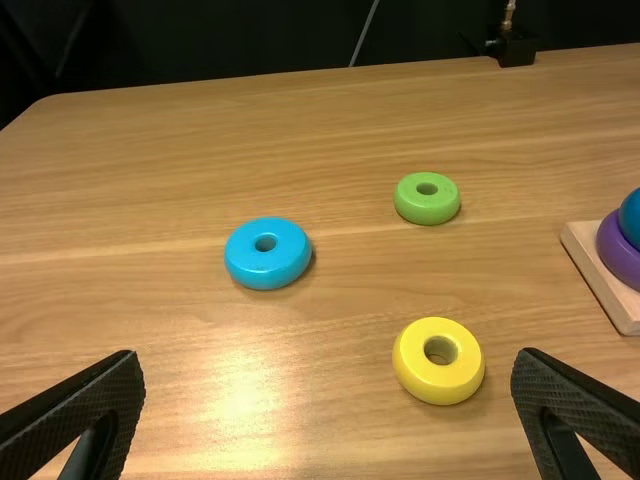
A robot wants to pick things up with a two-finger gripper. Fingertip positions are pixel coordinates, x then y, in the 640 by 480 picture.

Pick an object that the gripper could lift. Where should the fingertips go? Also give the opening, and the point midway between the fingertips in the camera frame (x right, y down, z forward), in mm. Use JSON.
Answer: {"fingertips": [[380, 199], [472, 209]], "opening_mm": 74, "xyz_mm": [84, -28, 321]}

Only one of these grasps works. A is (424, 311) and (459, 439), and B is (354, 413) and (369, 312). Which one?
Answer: A

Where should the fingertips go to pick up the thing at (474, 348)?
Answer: [[375, 348], [501, 390]]

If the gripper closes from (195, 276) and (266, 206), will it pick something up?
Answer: No

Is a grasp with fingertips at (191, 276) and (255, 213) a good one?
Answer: No

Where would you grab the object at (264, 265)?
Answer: [[213, 273], [324, 246]]

